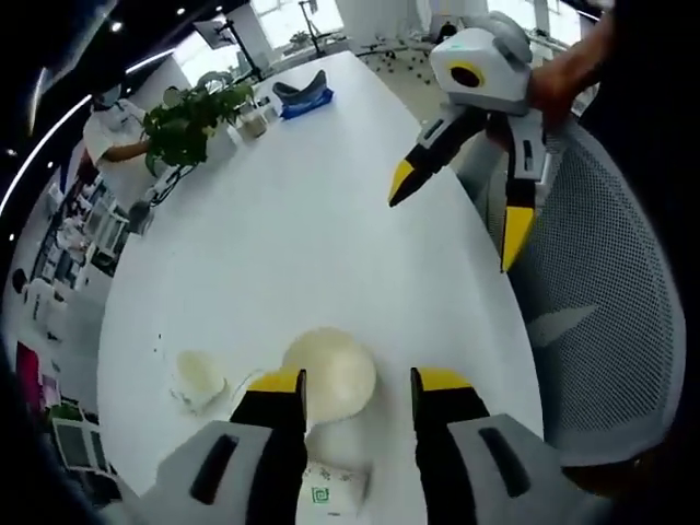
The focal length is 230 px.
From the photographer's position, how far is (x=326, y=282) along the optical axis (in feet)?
0.965

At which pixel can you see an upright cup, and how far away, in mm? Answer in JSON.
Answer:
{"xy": [330, 377], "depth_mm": 160}

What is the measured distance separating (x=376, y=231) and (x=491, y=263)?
6.20 inches

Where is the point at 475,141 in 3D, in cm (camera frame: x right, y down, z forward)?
(18.1, -18.3, 28.1)

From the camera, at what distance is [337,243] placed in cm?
32.0

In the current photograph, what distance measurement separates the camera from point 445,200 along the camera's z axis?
0.309 meters

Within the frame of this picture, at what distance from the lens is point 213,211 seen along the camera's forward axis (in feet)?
1.517

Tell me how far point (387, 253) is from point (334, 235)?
84mm

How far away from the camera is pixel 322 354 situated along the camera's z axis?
0.168 meters

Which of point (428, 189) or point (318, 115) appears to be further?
point (318, 115)

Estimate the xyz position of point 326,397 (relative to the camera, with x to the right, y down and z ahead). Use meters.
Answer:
(-0.022, 0.100, 0.152)

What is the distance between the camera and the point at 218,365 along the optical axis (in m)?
0.273

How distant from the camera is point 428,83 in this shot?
2.302 metres

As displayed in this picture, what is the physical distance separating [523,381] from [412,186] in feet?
0.786

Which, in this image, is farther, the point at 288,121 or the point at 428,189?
the point at 288,121

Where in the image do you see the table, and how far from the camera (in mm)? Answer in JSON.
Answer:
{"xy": [295, 219], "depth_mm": 366}

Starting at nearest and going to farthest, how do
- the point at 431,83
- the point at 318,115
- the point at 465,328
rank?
the point at 465,328 < the point at 318,115 < the point at 431,83

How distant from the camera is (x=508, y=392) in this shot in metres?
0.175

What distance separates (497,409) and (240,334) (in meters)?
0.335
